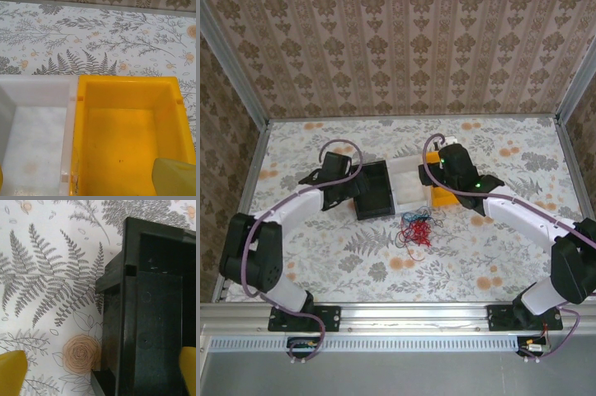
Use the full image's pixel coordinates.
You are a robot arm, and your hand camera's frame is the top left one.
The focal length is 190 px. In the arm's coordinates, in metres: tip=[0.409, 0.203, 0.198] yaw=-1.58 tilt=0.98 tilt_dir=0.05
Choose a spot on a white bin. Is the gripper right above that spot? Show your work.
White bin: at (31, 140)
Where the gripper would land: (90, 194)
Offset right in the picture: about -0.085 m
Offset up in the picture: about 0.075 m
Picture right, in the arm's axes = (cos(yaw), sin(yaw)) = (cos(-1.58), sin(-1.58)) = (-0.009, -1.000)
Picture up, in the arm's axes = (-sin(yaw), cos(yaw)) = (1.000, -0.009)
Move = offset right * picture right + offset up * picture up = -0.085 * (-0.009, -1.000) + 0.075 * (1.000, -0.009) = (0.076, 0.084) m
New position = tip + move = (0.409, 0.203) + (0.076, 0.084) = (0.485, 0.287) m
Length of the move = sqrt(0.076^2 + 0.084^2) = 0.113 m
Lined up (within 0.02 m)? 0.113 >= 0.02, so no
